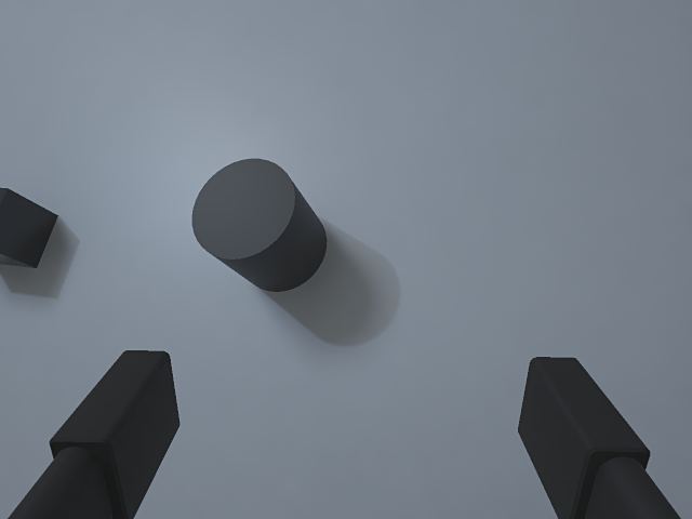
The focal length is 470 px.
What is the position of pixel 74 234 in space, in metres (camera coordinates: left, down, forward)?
(0.146, -0.014, 0.252)

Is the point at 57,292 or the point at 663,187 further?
the point at 57,292

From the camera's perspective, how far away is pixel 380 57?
0.24 metres

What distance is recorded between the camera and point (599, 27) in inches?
8.49

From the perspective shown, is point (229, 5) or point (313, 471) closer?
point (313, 471)

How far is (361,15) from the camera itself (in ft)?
0.84

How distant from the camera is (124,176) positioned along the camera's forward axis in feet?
0.84

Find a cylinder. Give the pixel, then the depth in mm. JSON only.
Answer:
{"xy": [260, 225], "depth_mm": 174}

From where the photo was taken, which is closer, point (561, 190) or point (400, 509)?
point (400, 509)

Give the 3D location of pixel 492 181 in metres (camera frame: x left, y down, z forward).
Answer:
(-0.063, -0.034, 0.202)

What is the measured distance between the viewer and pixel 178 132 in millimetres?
259

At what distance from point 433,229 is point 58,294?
0.19 m

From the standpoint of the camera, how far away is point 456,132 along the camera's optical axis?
215 millimetres

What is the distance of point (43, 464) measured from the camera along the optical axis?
8.20 inches

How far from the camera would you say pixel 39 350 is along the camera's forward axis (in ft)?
0.76

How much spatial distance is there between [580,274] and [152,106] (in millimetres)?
241

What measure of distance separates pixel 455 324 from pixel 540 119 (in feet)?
0.33

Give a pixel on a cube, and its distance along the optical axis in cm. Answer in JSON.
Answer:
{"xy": [23, 229], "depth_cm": 24.1}

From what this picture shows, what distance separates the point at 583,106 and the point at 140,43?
259 mm
